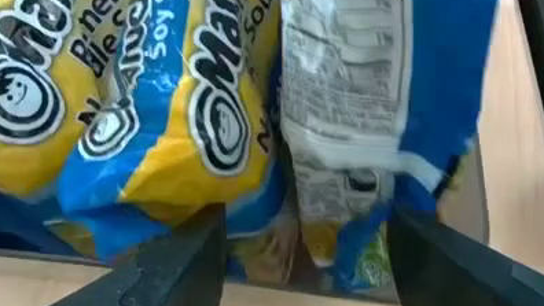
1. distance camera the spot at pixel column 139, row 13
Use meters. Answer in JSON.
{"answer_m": 0.101}
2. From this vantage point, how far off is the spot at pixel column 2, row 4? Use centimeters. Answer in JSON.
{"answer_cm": 10.2}
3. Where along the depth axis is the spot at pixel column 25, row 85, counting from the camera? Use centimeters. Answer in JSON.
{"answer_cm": 10.1}
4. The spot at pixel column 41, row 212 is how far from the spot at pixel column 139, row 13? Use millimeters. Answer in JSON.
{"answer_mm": 55}
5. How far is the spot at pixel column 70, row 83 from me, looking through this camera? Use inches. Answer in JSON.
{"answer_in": 4.3}
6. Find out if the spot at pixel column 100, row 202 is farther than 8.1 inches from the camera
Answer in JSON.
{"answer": false}
